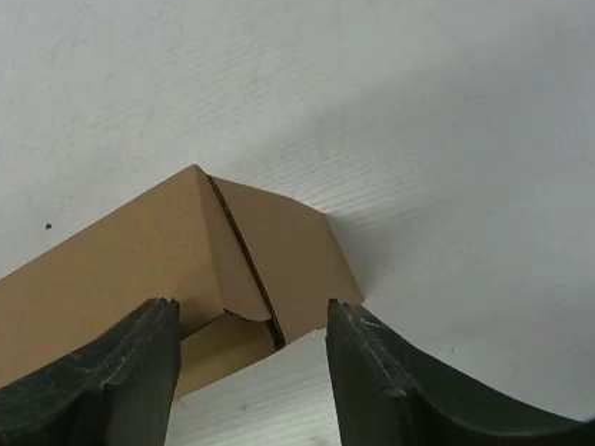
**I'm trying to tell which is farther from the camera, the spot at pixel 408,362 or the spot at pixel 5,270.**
Comparing how far the spot at pixel 408,362 and the spot at pixel 5,270 are from the camera, the farther is the spot at pixel 5,270.

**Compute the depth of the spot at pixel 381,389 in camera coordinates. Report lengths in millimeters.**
The distance between the camera and the spot at pixel 381,389 comes out to 88 mm.

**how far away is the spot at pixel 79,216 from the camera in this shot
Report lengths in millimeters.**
From the viewpoint of this photo, the spot at pixel 79,216 is 402 mm away.

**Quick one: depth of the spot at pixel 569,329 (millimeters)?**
From the viewpoint of this photo, the spot at pixel 569,329 is 324 mm away.

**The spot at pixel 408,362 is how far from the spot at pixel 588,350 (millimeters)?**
distance from the spot at pixel 588,350 to the spot at pixel 408,362 is roughly 273 mm

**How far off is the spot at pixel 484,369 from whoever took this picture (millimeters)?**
The spot at pixel 484,369 lies at roughly 334 mm from the camera.

